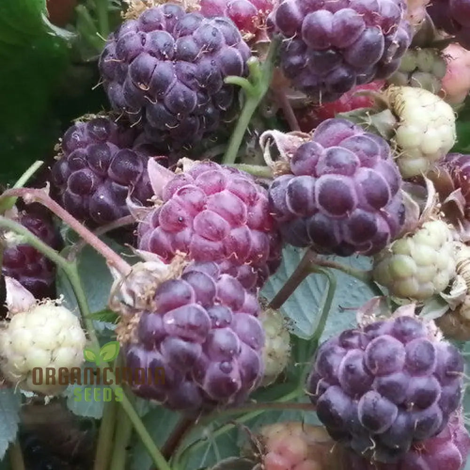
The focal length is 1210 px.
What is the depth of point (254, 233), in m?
0.148
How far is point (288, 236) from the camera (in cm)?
15.0
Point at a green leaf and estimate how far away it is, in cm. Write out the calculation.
Pixel: (316, 294)
Edge pixels: (263, 289), (372, 296)
Span in pixels = sqrt((372 - 263)^2 + (296 - 289)^2) = 109 px
Real span ≈ 1.7 cm
Distance = focal length * real span / span in pixels = 1210 * 1.7 / 109 = 18.9 cm
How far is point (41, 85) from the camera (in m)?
0.196
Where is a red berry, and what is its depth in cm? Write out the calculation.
Pixel: (216, 222)
Edge pixels: (162, 204), (279, 247)
Span in pixels = sqrt((279 - 162)^2 + (247 - 204)^2) = 125 px
Real span ≈ 1.5 cm
Distance = focal length * real span / span in pixels = 1210 * 1.5 / 125 = 14.5 cm
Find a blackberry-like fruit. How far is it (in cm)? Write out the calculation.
Pixel: (386, 386)
Edge pixels: (317, 409), (463, 362)
Span in pixels = sqrt((463 - 317)^2 + (409 - 362)^2) = 153 px
Real span ≈ 1.9 cm
Distance = focal length * real span / span in pixels = 1210 * 1.9 / 153 = 15.0 cm
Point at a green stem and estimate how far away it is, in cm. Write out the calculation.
Pixel: (252, 98)
Edge pixels: (227, 163), (276, 38)
Span in pixels = sqrt((276 - 227)^2 + (163 - 38)^2) = 134 px
Real span ≈ 1.8 cm
Distance = focal length * real span / span in pixels = 1210 * 1.8 / 134 = 16.3 cm
